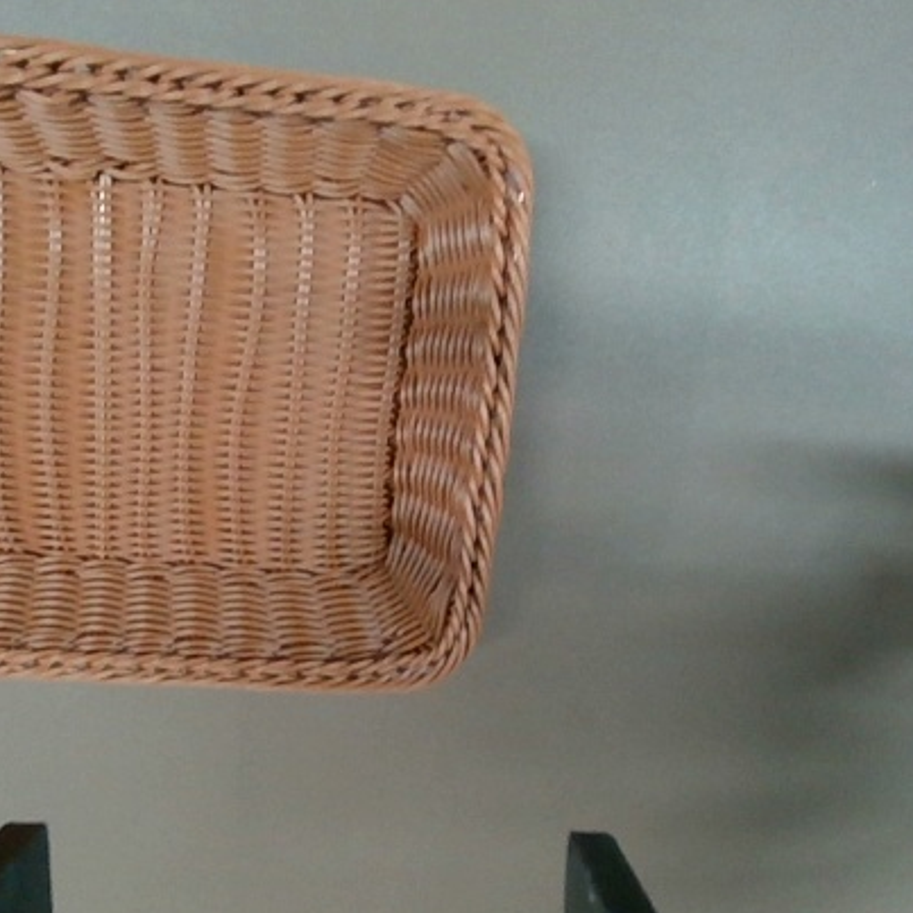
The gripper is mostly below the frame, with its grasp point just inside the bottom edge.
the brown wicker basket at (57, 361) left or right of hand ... Left
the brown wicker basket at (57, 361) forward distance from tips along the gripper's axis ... 23.7cm
